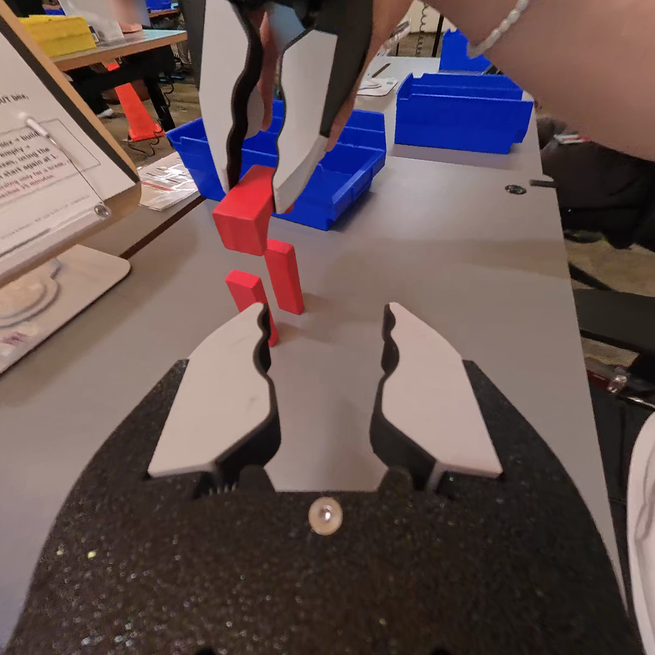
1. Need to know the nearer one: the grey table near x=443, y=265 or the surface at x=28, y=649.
surface at x=28, y=649
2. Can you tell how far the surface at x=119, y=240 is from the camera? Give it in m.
0.434
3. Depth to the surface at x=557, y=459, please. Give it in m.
0.062
